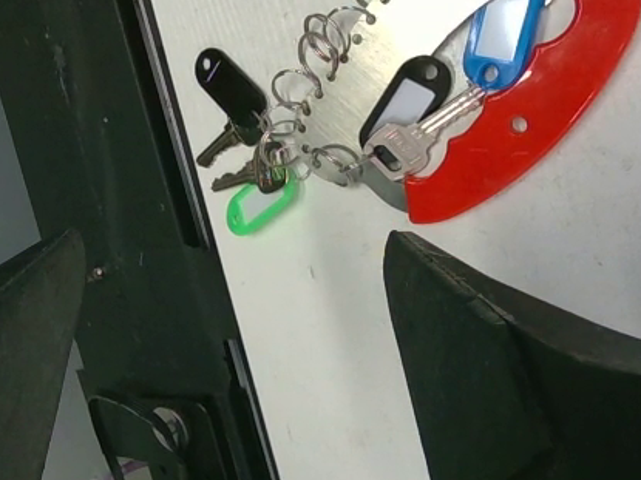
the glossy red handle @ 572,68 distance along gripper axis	8 cm.
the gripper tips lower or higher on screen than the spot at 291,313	Higher.
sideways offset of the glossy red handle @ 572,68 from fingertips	Right by 12 cm.
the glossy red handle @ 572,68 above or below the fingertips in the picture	Above.
